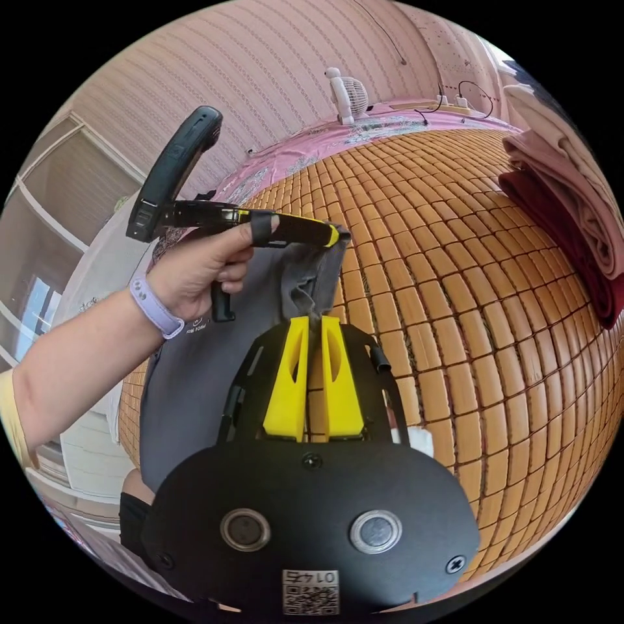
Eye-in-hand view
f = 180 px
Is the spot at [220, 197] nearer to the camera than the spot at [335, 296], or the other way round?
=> Going with the spot at [335, 296].
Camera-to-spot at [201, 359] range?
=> About 25.9 cm.
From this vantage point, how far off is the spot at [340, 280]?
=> It's 20.0 cm away.
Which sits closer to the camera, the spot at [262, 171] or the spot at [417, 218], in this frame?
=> Looks like the spot at [417, 218].
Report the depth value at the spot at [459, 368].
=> That's 11.2 cm.
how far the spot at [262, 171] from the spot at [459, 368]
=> About 93.8 cm, straight-line.
